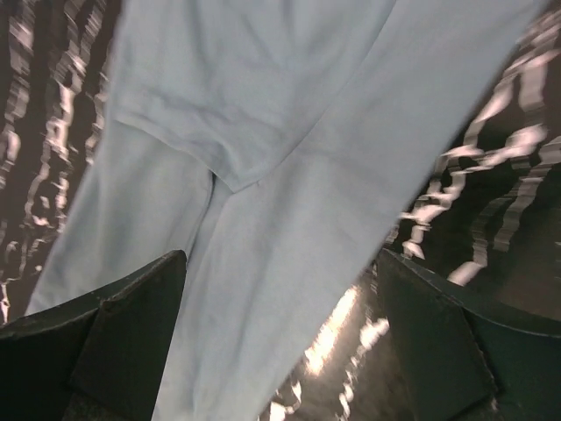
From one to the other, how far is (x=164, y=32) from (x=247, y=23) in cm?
6.9

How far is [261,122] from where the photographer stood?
0.820ft

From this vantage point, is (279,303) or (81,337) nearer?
(81,337)

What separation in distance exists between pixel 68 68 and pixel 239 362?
29.6 cm

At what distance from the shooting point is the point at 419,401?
0.11 m

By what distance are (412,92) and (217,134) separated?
139 millimetres

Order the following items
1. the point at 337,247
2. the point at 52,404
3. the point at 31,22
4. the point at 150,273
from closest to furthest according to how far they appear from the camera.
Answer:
1. the point at 52,404
2. the point at 150,273
3. the point at 337,247
4. the point at 31,22

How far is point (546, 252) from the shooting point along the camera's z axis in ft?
0.71

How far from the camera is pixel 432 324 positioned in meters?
0.10

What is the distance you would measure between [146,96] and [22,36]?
0.15 m

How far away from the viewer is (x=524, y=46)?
0.21m

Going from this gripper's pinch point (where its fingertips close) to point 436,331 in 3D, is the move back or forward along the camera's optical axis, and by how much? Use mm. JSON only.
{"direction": "back", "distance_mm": 56}

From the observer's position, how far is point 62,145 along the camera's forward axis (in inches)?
12.27

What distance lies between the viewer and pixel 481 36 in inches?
8.31

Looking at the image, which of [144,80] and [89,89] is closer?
[144,80]

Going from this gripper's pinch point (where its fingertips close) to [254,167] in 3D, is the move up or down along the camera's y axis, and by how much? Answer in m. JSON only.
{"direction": "up", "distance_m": 0.054}

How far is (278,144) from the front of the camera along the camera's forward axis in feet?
0.82

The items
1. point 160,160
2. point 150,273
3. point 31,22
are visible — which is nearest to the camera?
point 150,273

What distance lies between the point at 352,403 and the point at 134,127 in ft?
0.92

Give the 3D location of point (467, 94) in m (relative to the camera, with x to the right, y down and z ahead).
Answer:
(0.117, -0.077, 0.217)

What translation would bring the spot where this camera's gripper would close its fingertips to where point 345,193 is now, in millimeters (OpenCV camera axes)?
(46, -34, 96)

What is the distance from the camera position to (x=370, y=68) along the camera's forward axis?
0.757ft

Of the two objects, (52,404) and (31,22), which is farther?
(31,22)

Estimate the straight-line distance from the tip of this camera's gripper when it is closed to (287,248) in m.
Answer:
0.11

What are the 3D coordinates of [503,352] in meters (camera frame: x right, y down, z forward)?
(0.042, 0.027, 0.065)

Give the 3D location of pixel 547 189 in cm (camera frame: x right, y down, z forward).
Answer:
(16.4, -1.6, 21.2)

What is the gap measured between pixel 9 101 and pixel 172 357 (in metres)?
0.29
